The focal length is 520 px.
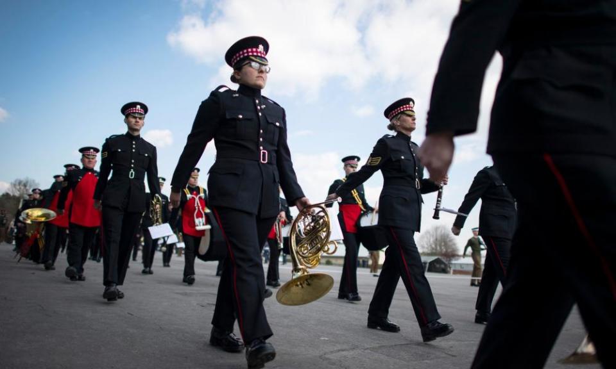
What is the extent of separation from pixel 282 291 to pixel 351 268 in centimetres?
441

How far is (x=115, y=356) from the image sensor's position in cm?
346

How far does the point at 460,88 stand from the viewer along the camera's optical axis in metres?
1.69

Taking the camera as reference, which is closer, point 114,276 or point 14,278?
point 114,276

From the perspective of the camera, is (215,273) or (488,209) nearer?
(488,209)

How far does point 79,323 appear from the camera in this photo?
4539mm

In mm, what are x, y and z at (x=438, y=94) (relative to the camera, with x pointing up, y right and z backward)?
(298, 432, -1730)

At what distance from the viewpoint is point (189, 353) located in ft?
12.2

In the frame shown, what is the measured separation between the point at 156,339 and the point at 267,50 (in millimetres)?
2511

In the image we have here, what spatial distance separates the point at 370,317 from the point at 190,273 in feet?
16.7

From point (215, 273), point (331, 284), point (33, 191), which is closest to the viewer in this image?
point (331, 284)

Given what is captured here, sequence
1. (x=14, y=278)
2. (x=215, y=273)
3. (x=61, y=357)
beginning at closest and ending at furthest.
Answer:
1. (x=61, y=357)
2. (x=14, y=278)
3. (x=215, y=273)

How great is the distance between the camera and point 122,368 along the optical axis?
3.18 meters

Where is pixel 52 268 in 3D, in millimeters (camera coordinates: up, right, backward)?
(-1732, -5275, -10812)

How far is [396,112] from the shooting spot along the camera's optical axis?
19.0 ft

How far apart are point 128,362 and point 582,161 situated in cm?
292

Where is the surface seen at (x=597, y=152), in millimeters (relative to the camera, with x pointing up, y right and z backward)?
(96, 854, -1544)

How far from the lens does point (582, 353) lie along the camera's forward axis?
6.25ft

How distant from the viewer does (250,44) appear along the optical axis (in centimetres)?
427

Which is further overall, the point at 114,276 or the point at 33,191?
the point at 33,191

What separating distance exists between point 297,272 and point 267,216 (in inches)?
21.0

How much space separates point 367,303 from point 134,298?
3.43 meters

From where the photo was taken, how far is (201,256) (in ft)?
23.0
